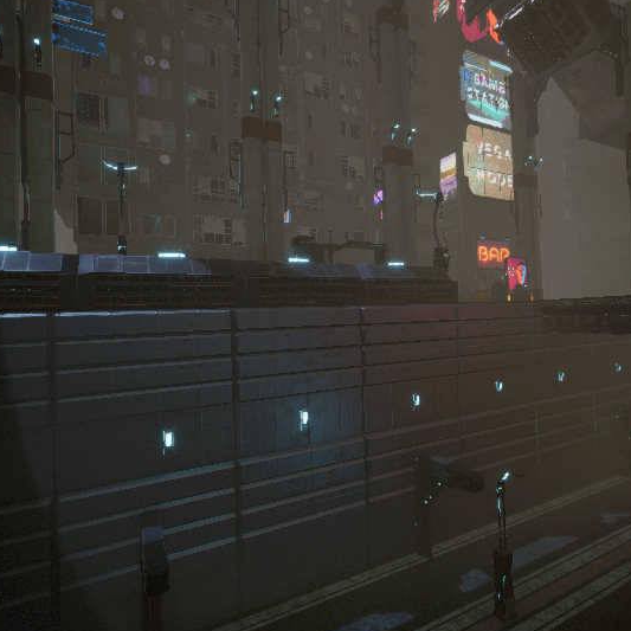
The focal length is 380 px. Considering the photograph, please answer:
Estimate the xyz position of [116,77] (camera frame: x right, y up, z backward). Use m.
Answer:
(-11.52, 13.80, -21.35)

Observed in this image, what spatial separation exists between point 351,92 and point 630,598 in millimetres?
34572

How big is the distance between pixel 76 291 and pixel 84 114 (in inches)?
563

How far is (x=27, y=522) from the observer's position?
11.7m

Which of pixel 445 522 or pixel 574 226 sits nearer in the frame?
pixel 445 522

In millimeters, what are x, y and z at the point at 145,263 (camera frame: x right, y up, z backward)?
(-6491, 1999, -14204)

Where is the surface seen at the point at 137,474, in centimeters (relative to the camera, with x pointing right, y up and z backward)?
(-629, -559, -1337)

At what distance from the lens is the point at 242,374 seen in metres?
14.9

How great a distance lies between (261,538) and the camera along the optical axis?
49.7 ft

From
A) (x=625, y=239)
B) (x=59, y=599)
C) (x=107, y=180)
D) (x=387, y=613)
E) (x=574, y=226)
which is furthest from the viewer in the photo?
(x=574, y=226)

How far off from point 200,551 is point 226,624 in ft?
10.4

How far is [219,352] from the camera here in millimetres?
14518

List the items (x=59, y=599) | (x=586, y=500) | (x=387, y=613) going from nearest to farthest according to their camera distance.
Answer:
(x=59, y=599), (x=387, y=613), (x=586, y=500)

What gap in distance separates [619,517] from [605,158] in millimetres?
47191

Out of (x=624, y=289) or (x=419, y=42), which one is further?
(x=624, y=289)

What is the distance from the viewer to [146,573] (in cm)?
1008

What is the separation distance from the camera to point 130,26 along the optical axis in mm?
23387

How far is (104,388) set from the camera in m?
12.7

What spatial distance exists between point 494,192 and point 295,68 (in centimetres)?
2167

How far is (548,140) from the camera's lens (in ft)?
195

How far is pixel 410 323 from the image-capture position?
19040 millimetres

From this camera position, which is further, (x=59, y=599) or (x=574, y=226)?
(x=574, y=226)

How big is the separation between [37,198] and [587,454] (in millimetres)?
34223
